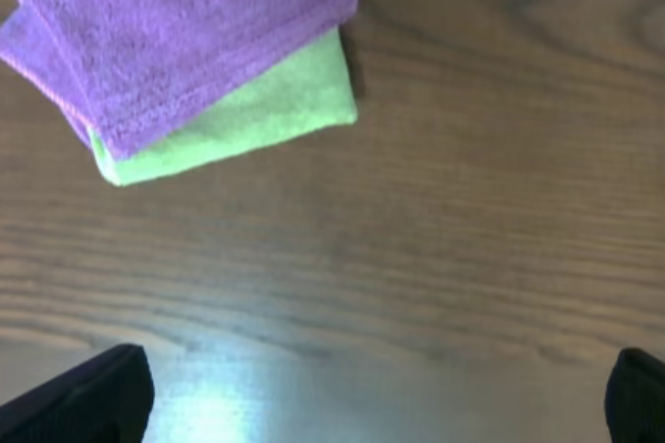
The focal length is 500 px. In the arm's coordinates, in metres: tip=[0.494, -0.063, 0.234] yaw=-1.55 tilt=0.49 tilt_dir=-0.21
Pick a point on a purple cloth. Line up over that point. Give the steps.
Purple cloth: pixel (175, 3)
Going straight down, the gripper lands at: (328, 253)
Gap right in the image ≈ -0.080 m
Gap up in the image ≈ 0.132 m
Image right, in the arm's axes = (cos(yaw), sin(yaw)) = (cos(-1.55), sin(-1.55)) = (0.021, -1.000)
Image up, in the arm's axes = (-sin(yaw), cos(yaw)) = (1.000, 0.021)
Move = gap right × image right + gap up × image up = -0.080 × (0.021, -1.000) + 0.132 × (1.000, 0.021) = (0.130, 0.083) m
Goal = tip + move = (0.494, -0.063) + (0.130, 0.083) = (0.624, 0.020) m
Length of the move = √(0.130² + 0.083²) = 0.154 m
Lined up to begin with (within 0.02 m)? 0.154 ≥ 0.02, so no
